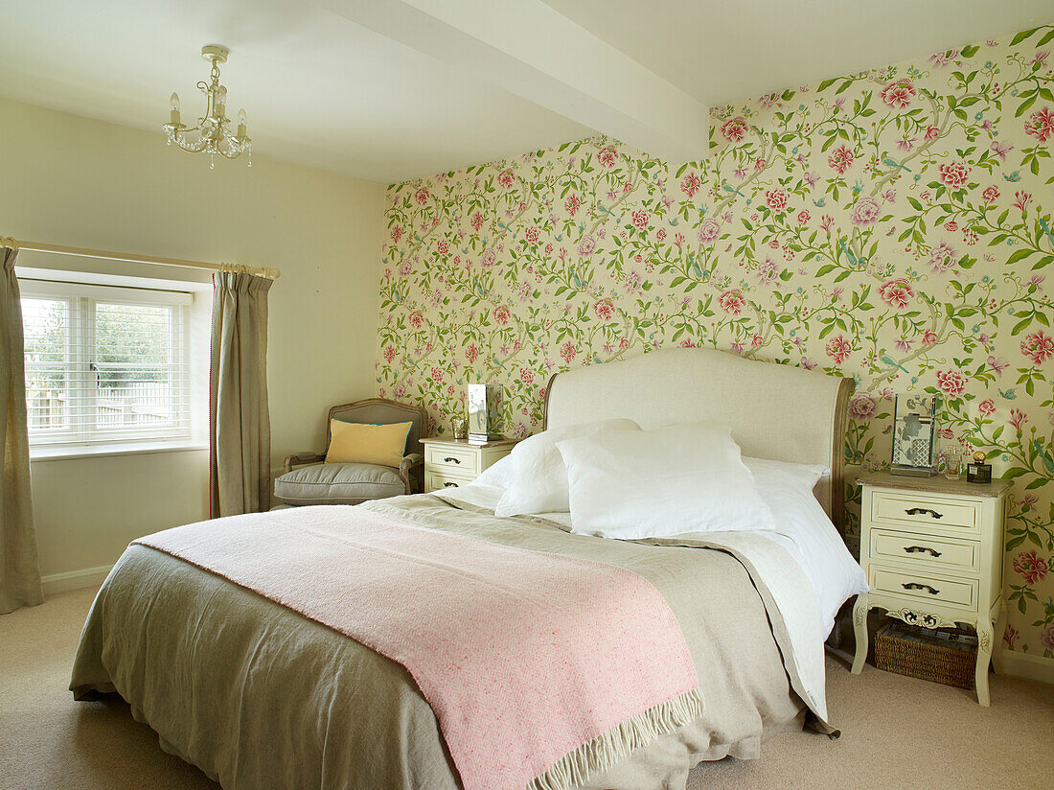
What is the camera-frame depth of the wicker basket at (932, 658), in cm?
272.5
